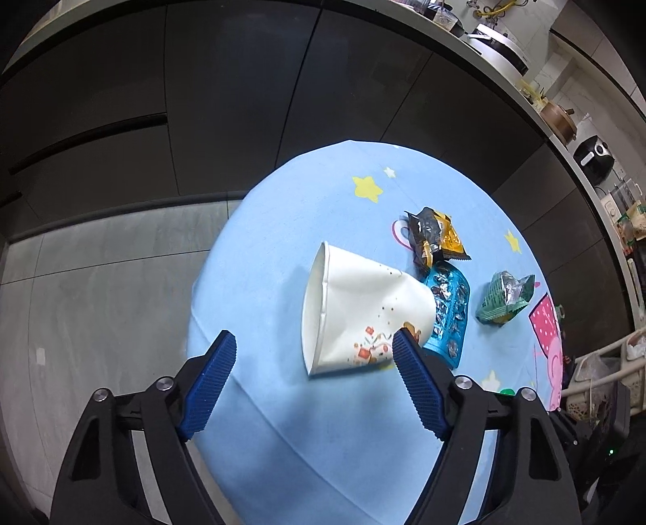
How far are the spot at (245, 362) and the spot at (469, 353) from each other in centimetres?
21.0
Say the depth of the spot at (456, 279). Report lengths in centimetres.
22.4
What's the distance between the spot at (324, 90) and the spot at (361, 93) in centimetres?
10.8
Tell me how far into the scene the spot at (469, 353) sits, measured from the camera. Report lengths in centimetres.
20.7
Estimate the camera's range to the spot at (245, 362). Report lengths in centimetres.
15.1
From this vantage point, how far off is the spot at (361, 93) in centimetres?
56.4
How far into the scene is the spot at (324, 90), counting from the camera in centimetres?
54.0
What's the range from the camera to the spot at (309, 188) in centimetres?
23.4
